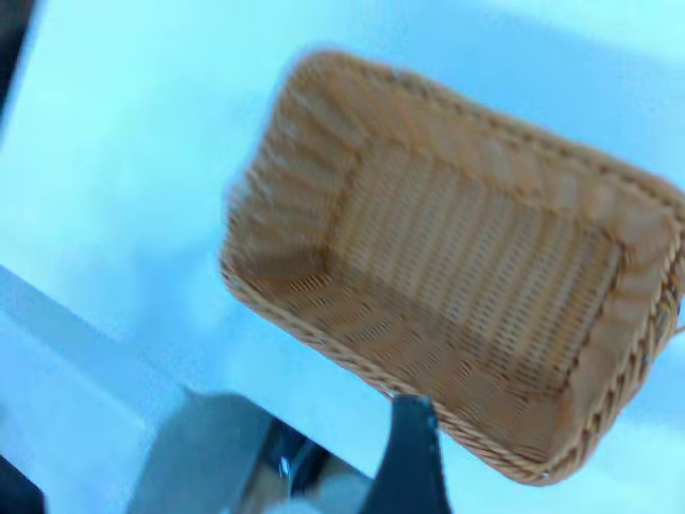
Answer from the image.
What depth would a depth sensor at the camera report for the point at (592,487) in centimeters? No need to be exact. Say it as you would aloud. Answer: Fifty-one centimetres
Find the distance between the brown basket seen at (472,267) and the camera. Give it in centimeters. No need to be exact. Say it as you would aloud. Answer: Fifty-four centimetres
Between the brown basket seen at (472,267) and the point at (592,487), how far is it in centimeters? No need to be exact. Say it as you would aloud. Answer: Nineteen centimetres
